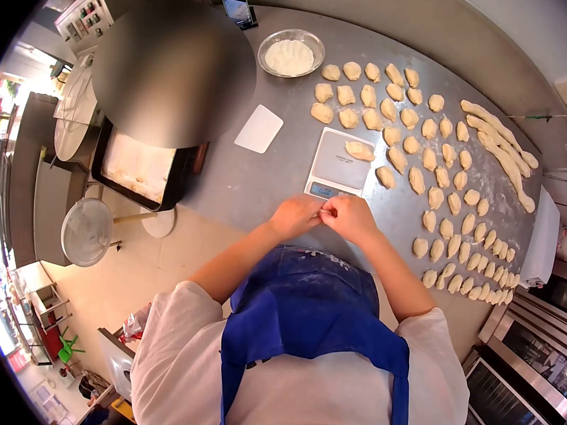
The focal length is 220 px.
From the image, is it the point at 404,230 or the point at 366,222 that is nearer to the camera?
the point at 366,222

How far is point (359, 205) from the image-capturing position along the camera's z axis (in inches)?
15.50

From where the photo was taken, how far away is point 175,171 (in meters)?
0.525

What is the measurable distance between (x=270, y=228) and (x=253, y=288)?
0.421 feet

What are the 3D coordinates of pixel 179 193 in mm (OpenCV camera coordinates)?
(-308, -54, 590)

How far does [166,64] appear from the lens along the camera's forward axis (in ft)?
1.621

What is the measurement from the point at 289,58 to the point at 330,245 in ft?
1.869

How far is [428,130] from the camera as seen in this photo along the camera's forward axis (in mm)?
508

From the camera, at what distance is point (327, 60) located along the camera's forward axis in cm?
53.7

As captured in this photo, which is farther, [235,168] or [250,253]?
[235,168]

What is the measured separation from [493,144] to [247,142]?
2.791ft

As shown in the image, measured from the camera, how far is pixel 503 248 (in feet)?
1.600

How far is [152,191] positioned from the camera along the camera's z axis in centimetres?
56.1

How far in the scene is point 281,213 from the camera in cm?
46.3

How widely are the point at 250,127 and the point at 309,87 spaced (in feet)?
0.694

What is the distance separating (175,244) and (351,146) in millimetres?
1334

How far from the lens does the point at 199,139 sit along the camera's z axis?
57.5 cm

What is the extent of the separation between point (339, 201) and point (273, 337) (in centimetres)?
28.0

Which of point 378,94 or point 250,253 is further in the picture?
point 378,94

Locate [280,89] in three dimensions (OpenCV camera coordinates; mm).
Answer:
(-18, -362, 568)

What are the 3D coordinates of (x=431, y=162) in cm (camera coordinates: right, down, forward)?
(42.6, -14.8, 51.3)
